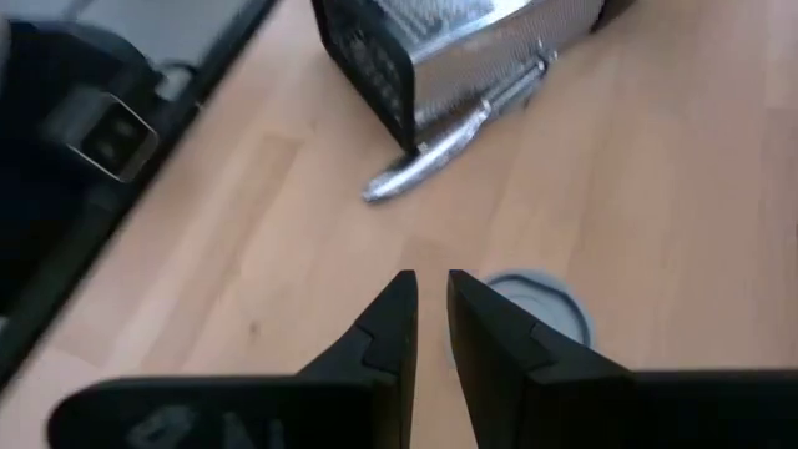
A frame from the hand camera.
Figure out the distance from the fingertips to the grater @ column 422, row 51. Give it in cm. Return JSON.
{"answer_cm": 15.2}
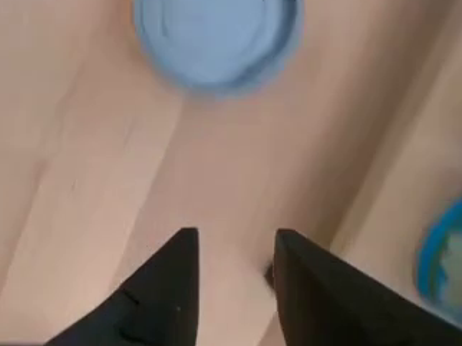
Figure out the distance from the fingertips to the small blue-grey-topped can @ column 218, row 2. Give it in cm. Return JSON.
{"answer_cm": 9.9}
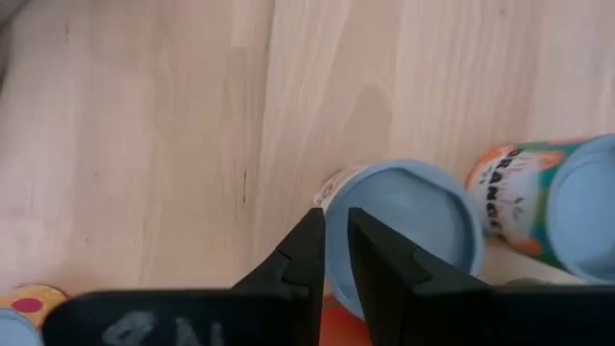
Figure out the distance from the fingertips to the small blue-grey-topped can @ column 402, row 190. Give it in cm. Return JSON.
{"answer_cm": 3.5}
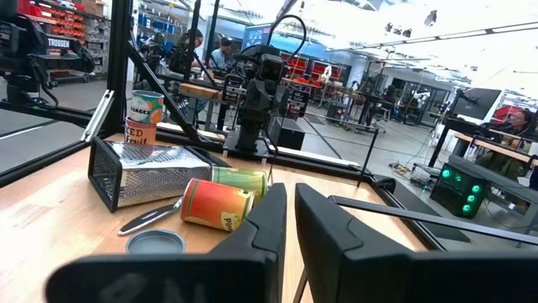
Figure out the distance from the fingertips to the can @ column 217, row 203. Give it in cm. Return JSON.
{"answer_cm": 30.5}
